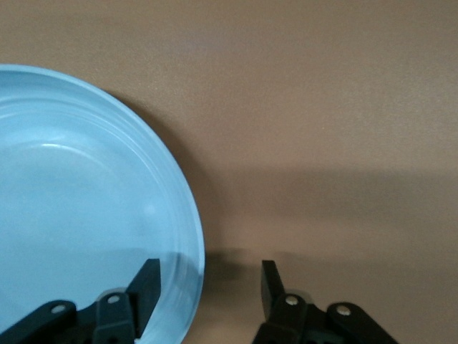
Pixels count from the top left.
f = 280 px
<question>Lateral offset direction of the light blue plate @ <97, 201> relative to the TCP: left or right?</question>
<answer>left</answer>
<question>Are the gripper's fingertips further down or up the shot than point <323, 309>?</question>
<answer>up</answer>
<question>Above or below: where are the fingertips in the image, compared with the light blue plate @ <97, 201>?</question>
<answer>below</answer>
